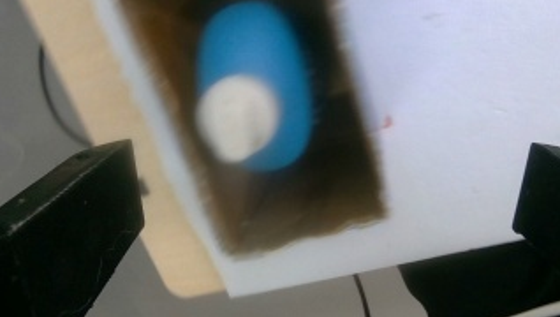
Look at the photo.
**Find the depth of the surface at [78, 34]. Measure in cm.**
Depth: 38.1 centimetres.

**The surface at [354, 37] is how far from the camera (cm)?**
32.0 centimetres.

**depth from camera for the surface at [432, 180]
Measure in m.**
About 0.350 metres.

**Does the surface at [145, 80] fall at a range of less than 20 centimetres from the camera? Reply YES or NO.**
NO

